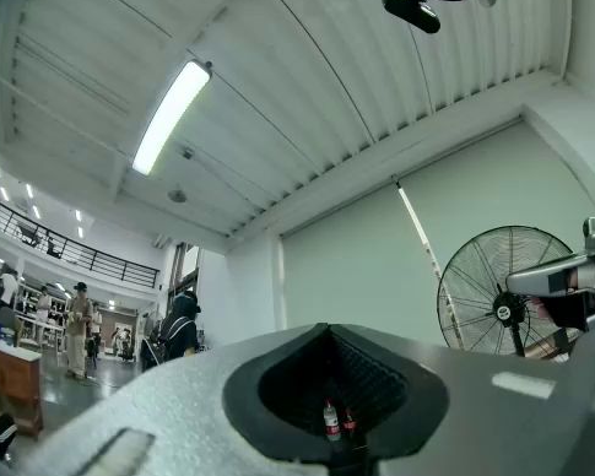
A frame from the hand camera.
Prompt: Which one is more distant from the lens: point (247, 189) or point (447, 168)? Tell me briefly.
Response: Comparing point (447, 168) and point (247, 189), the more distant object is point (247, 189).

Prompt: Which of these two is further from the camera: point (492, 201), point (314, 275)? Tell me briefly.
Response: As for point (492, 201) and point (314, 275), the farther away is point (314, 275).

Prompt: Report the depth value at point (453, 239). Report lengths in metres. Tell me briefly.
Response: The range from the camera to point (453, 239) is 1.26 meters.

